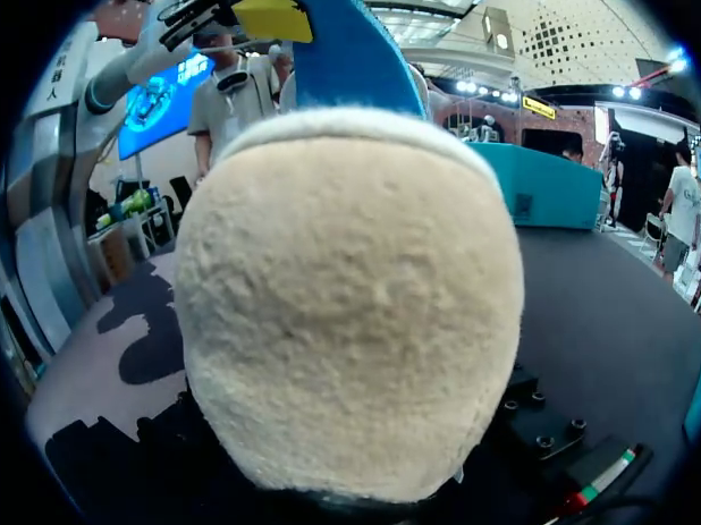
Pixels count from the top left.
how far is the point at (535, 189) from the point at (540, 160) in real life Between the point at (540, 160) and the point at (535, 189), the distance is 54 mm.
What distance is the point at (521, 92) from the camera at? The camera sees the point at (521, 92) at a depth of 3665 mm.
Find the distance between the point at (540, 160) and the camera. The point at (540, 160) lies at roughly 280 mm from the camera.
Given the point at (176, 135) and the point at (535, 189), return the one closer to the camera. Of the two, the point at (176, 135) and the point at (535, 189), the one nearest the camera is the point at (535, 189).
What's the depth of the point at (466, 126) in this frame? Looking through the camera, the point at (466, 126) is about 4919 mm away.
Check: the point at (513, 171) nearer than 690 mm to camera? Yes
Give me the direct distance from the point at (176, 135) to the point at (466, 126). Going straight from the point at (176, 135) to the point at (466, 126) covers 6175 mm.
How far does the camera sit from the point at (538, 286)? Looking through the camera, the point at (538, 286) is about 187 mm away.
